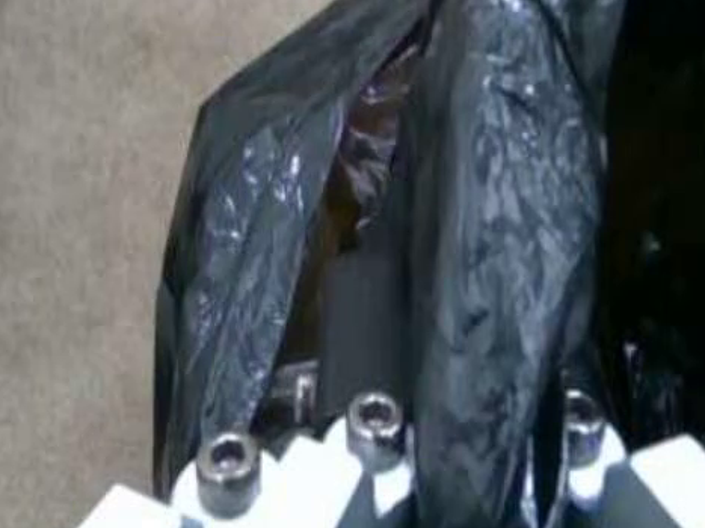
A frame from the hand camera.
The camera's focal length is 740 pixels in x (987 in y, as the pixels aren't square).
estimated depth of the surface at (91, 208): 0.58 meters
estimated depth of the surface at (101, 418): 0.53 meters
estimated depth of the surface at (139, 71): 0.64 meters
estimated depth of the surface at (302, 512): 0.08 meters
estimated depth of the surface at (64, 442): 0.51 meters
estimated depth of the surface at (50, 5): 0.63 meters
